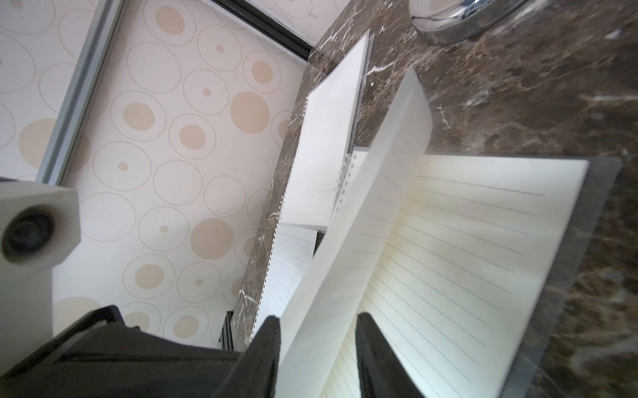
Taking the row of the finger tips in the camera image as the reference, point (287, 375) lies below it.
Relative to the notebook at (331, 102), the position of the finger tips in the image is lower.
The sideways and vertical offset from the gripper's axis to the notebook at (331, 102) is 19 mm to the right and 55 mm up.
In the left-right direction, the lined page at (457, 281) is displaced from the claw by 79 mm to the right.
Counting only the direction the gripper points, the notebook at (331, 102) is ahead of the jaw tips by 321 mm.
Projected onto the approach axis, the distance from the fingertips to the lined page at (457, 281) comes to 32 mm.
